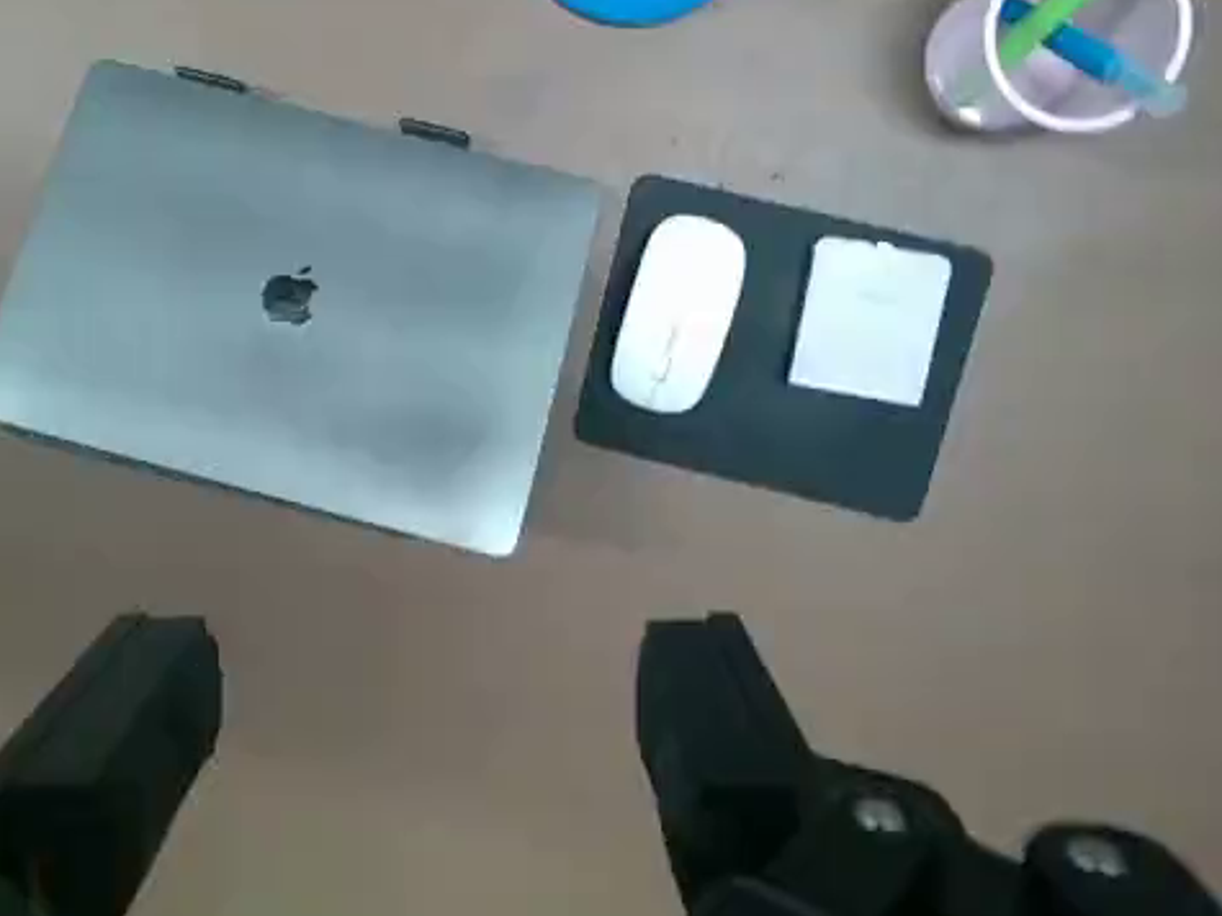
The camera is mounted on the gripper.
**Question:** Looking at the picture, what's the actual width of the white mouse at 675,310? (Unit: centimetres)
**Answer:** 5.8 centimetres

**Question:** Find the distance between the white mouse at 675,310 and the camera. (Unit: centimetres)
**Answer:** 55.2 centimetres

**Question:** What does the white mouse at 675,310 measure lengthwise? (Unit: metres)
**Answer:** 0.111 metres

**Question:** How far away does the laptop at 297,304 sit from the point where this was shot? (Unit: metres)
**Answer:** 0.539 metres

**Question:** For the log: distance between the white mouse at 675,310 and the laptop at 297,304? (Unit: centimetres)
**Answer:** 20.7 centimetres

